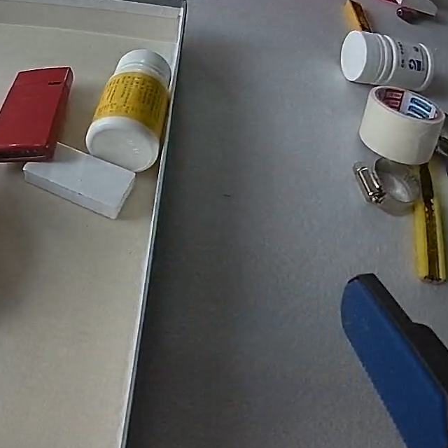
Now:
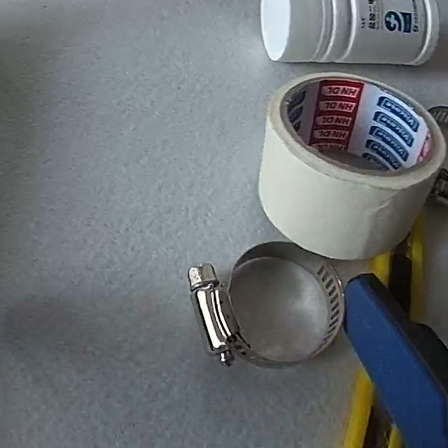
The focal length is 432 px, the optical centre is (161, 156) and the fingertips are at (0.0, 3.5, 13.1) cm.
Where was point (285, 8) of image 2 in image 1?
[363, 52]
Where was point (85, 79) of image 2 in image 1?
[253, 77]
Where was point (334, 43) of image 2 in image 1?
[384, 73]
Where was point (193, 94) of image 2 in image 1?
[313, 92]
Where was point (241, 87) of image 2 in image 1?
[337, 92]
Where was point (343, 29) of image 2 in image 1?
[389, 66]
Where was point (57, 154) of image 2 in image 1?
[252, 113]
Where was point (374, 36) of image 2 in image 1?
[403, 71]
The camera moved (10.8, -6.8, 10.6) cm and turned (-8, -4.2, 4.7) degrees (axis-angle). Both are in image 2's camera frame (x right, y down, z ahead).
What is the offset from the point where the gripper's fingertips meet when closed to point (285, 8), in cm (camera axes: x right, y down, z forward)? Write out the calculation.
Same point in image 1: (363, 52)
Lens distortion: too large to triangulate
Depth by eye ≈ 14.2 cm
Right of the camera ≈ 4.4 cm
Down from the camera ≈ -5.2 cm
From the fingertips = (right, down, depth) - fingertips = (4.4, -5.2, 14.2) - (0.0, 3.5, 13.1) = (4.4, -8.7, 1.1) cm
Between the fingers? no
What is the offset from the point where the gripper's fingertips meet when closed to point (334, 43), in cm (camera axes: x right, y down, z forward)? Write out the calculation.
Same point in image 1: (384, 73)
Lens distortion: too large to triangulate
Depth by eye ≈ 14.4 cm
Right of the camera ≈ 6.3 cm
Down from the camera ≈ -4.1 cm
From the fingertips = (right, down, depth) - fingertips = (6.3, -4.1, 14.4) - (0.0, 3.5, 13.1) = (6.3, -7.6, 1.3) cm
Between the fingers? no
